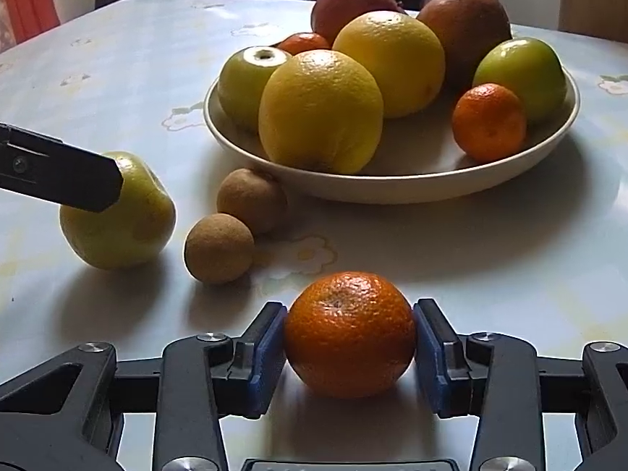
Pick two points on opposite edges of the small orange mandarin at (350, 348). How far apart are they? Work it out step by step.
Physical span ≈ 3.2 cm
Opposite edges: (350, 271), (350, 399)
Span in pixels = 399 - 271 = 128 px
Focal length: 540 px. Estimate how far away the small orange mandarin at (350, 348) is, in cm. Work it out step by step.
Distance from the camera = focal length * physical span / span in pixels = 540 * 3.2 / 128 = 13.5 cm
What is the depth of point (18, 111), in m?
0.359
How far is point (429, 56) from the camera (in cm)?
25.8
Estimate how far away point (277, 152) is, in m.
0.225
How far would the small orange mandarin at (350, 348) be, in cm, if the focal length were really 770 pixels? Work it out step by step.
Distance from the camera = focal length * physical span / span in pixels = 770 * 3.2 / 128 = 19.2 cm
